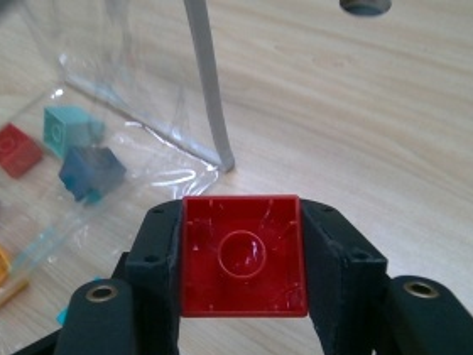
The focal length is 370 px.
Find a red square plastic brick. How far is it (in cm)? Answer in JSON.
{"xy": [242, 281], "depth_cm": 9.6}
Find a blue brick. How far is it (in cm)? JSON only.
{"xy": [92, 173], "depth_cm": 25.6}
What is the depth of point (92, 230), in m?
0.262
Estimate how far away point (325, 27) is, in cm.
35.1
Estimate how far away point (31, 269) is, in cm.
25.2
